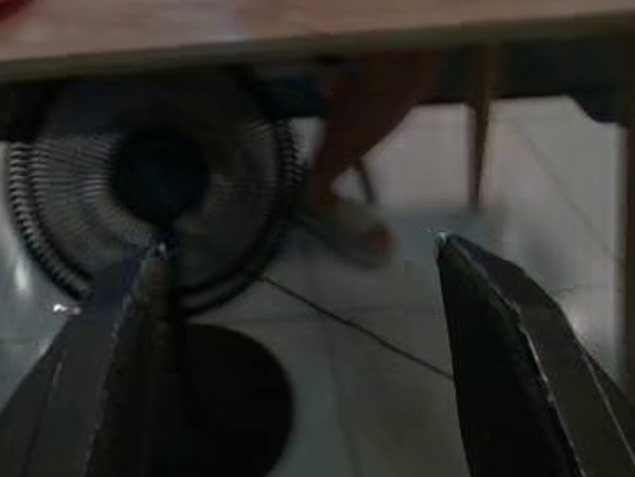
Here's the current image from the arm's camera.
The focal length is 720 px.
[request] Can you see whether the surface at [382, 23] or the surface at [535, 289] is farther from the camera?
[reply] The surface at [382, 23]
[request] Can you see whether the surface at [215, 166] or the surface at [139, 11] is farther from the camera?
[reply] The surface at [215, 166]
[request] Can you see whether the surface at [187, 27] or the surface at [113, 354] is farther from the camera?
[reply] The surface at [187, 27]
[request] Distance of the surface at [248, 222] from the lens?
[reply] ~82.0 cm
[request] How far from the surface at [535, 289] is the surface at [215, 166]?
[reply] ~73.7 cm
